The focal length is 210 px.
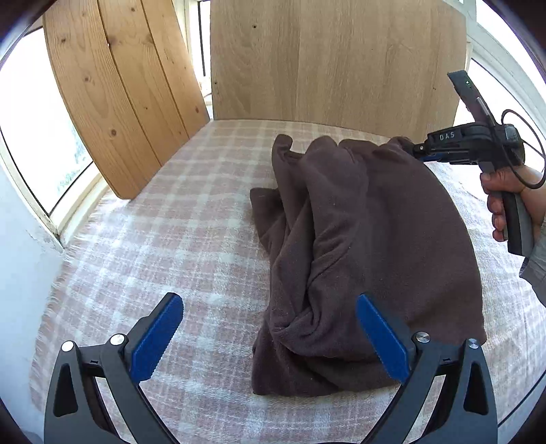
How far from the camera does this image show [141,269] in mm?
186

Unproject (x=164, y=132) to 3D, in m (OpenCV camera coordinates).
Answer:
(-0.172, -0.161, 0.290)

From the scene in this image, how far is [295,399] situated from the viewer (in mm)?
120

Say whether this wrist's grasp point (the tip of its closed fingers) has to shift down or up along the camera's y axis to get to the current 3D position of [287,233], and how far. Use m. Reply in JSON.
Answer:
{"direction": "up", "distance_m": 0.031}

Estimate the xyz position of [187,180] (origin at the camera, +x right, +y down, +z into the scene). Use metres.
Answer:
(-0.114, -0.068, 0.273)

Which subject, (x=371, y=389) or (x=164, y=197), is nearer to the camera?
(x=371, y=389)

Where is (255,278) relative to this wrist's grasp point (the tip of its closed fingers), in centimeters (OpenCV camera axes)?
(-1.2, 0.9, 5.6)

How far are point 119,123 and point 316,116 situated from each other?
36.0cm

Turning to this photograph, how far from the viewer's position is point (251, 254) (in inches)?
7.93

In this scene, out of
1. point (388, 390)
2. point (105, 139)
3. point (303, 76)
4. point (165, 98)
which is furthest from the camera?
point (303, 76)

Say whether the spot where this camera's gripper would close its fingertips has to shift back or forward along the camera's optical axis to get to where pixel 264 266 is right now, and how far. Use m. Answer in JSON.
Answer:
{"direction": "forward", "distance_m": 0.063}

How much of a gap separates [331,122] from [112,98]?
1.307 feet

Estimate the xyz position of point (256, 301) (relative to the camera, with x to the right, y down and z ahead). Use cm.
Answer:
(-1.0, 6.2, 17.3)

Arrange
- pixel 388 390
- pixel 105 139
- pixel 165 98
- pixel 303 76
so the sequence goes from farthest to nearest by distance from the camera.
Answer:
1. pixel 303 76
2. pixel 165 98
3. pixel 105 139
4. pixel 388 390

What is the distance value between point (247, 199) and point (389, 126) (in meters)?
0.36

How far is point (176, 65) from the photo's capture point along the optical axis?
0.882 feet

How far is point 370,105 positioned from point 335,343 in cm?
42.8

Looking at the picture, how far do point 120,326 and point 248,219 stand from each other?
0.18m

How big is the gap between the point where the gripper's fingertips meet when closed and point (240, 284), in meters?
0.06

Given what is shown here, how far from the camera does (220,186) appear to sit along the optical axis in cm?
26.3

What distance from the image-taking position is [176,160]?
309 mm

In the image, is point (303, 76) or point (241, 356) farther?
point (303, 76)

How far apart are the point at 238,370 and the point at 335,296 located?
94mm

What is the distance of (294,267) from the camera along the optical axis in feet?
0.47

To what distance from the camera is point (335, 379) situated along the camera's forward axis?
115 mm

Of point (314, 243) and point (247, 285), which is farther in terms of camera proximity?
point (247, 285)

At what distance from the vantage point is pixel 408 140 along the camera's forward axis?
0.23 m
